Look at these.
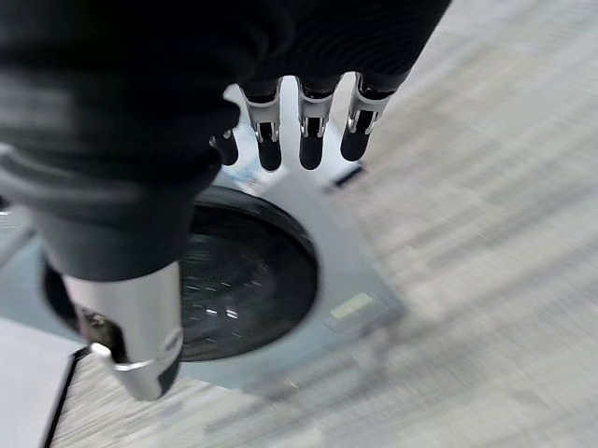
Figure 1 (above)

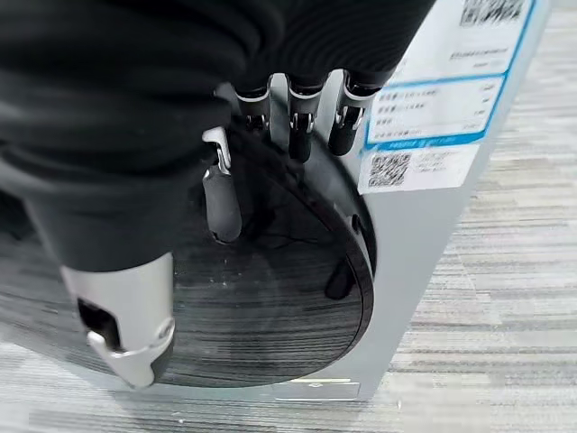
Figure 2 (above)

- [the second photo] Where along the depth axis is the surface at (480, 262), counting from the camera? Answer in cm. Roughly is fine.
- 70 cm
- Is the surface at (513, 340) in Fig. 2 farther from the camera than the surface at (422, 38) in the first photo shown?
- yes
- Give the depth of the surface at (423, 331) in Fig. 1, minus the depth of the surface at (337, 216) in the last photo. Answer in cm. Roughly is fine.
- 49 cm
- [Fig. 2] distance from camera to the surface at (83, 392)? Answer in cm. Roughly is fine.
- 66 cm
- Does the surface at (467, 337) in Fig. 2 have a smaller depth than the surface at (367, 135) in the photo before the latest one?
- no
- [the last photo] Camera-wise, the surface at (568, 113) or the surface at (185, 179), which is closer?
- the surface at (185, 179)
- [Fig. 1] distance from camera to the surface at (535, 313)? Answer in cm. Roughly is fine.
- 57 cm
